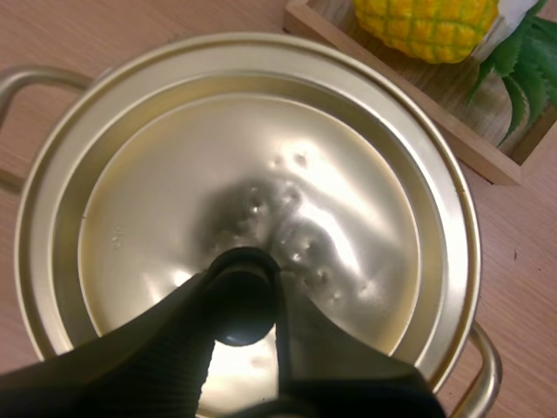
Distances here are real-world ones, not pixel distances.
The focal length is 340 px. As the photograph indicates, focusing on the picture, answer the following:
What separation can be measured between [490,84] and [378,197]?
117 millimetres

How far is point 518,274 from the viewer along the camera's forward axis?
0.217 metres

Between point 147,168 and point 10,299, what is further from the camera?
point 10,299

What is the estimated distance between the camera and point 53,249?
140 millimetres

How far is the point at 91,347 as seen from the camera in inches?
2.80

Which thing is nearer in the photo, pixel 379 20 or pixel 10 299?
pixel 379 20

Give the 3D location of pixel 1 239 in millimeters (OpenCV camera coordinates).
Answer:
(-175, 20, 207)

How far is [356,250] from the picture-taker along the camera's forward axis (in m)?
0.149

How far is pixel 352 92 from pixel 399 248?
0.228ft

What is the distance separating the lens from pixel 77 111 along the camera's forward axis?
0.443 ft

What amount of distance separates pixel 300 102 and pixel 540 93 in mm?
109

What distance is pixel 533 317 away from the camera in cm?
22.0

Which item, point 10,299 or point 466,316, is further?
point 10,299

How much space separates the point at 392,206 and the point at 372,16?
8.8 cm

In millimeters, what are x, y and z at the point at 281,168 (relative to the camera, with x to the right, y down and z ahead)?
(-1, -17, 145)

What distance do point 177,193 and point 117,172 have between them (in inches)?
1.08

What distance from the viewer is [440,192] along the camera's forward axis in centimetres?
14.0

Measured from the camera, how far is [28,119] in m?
0.199

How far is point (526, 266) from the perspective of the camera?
216 mm

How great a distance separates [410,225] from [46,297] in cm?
15.7

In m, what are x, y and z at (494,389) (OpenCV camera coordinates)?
(0.138, 0.119, 0.220)
